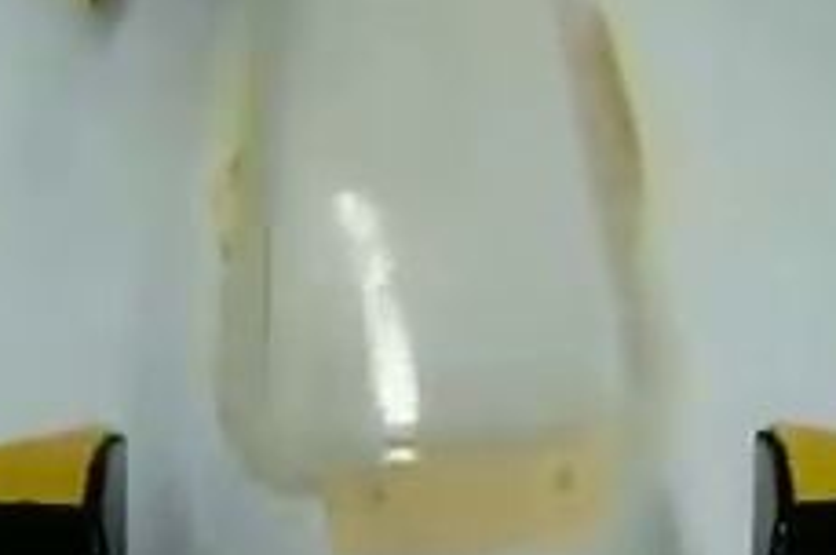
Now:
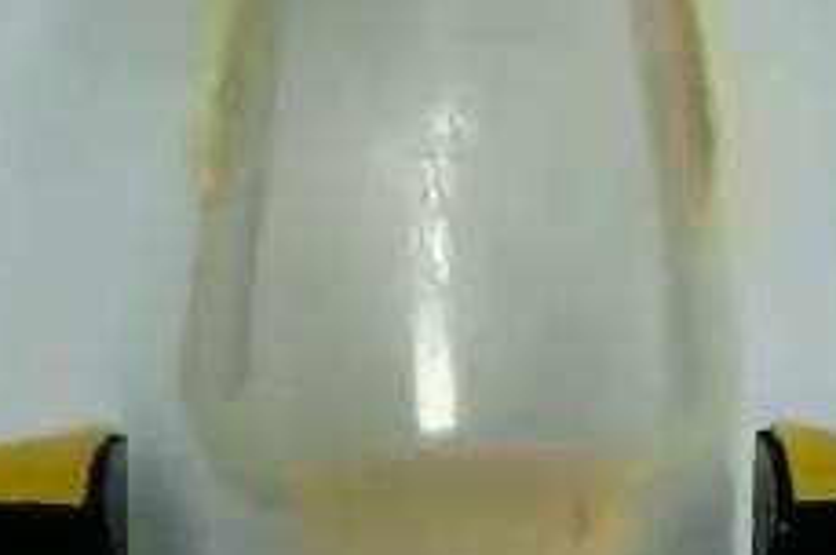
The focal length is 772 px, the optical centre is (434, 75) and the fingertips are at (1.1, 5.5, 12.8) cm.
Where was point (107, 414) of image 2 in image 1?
[107, 416]
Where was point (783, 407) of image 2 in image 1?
[775, 406]
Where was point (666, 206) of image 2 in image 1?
[607, 232]
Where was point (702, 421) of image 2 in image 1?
[658, 396]
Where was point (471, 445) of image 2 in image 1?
[459, 427]
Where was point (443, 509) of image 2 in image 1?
[438, 483]
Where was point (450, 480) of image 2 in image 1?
[443, 458]
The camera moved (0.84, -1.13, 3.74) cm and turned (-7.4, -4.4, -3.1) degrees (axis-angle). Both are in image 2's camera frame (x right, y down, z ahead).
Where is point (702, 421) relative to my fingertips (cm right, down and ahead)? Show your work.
Match in image 1: (658, 396)
Lens distortion: significant, but it mostly cancels in the depth
Without the rotation = (658, 396) rotated by (7.4, 4.4, 3.1) degrees = (697, 303)
Shift in y = 303 − 421 = -118 px
Pixels from centre = 303 − 75 = 228 px
Depth = (focal length × move down − pixels from centre × move ahead) ÷ shift = (772 × (-1.13) − 228 × 3.74) ÷ (-118) = (-872.36 − 852.72) ÷ (-118) = -1725.08 ÷ (-118) = 14.6 cm
Right of the camera ≈ 5.7 cm
Down from the camera ≈ 7.4 cm
From the fingertips = (right, down, depth) − fingertips = (5.7, 7.4, 14.6) − (1.1, 5.5, 12.8) = (4.6, 1.9, 1.8) cm
Is that point where the fingertips would close? no
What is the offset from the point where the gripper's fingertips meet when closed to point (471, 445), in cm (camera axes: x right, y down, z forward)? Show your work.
Match in image 1: (459, 427)
Lens distortion: significant, but it mostly cancels in the depth
Without the rotation = (459, 427) rotated by (7.4, 4.4, 3.1) degrees = (500, 316)
Shift in y = 316 − 445 = -129 px
Pixels from centre = 316 − 75 = 241 px
Depth = (focal length × move down − pixels from centre × move ahead) ÷ shift = (772 × (-1.13) − 241 × 3.74) ÷ (-129) = (-872.36 − 901.34) ÷ (-129) = -1773.7 ÷ (-129) = 13.7 cm
Right of the camera ≈ 0.7 cm
Down from the camera ≈ 7.2 cm
From the fingertips = (right, down, depth) − fingertips = (0.7, 7.2, 13.7) − (1.1, 5.5, 12.8) = (-0.4, 1.7, 0.9) cm
Is that point where the fingertips would close? maybe
